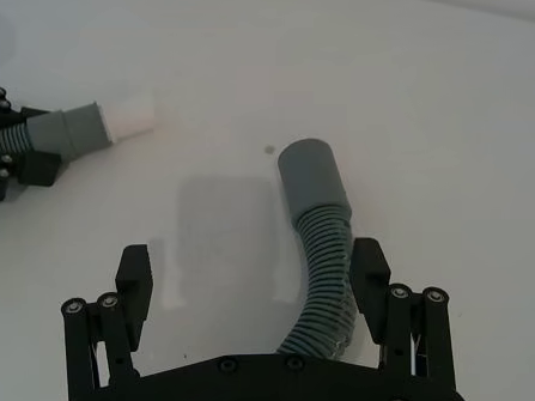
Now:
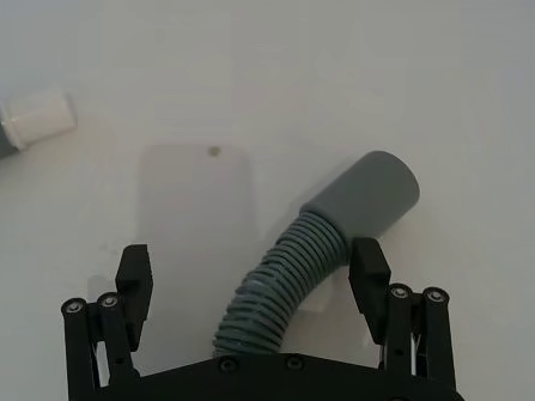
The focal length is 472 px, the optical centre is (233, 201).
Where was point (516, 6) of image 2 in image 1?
[531, 35]
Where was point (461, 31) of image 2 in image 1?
[481, 56]
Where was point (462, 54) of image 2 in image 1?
[481, 75]
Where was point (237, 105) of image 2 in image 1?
[288, 114]
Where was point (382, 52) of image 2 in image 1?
[411, 72]
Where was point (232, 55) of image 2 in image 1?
[284, 73]
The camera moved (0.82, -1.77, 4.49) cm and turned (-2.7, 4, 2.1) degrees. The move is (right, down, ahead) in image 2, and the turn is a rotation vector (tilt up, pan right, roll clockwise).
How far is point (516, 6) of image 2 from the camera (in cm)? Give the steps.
In image 1: (531, 35)
Lens distortion: small
Corrected for the turn = (531, 35) rotated by (2.7, -4, -2.1) degrees = (485, 7)
Disparity in x = 485 - 516 = -31 px
Pixels from centre = 485 - 233 = 252 px
Depth = (focal length * move right - pixels from centre * move ahead) / disparity = (472 * 0.82 - 252 * 4.49) / (-31) = (387.04 - 1131.48) / (-31) = -744.44 / (-31) = 24.0 cm
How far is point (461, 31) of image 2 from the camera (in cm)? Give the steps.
In image 1: (481, 56)
Lens distortion: small
Corrected for the turn = (481, 56) rotated by (2.7, -4, -2.1) degrees = (438, 28)
Disparity in x = 438 - 461 = -23 px
Pixels from centre = 438 - 233 = 205 px
Depth = (focal length * move right - pixels from centre * move ahead) / disparity = (472 * 0.82 - 205 * 4.49) / (-23) = (387.04 - 920.45) / (-23) = -533.41 / (-23) = 23.2 cm
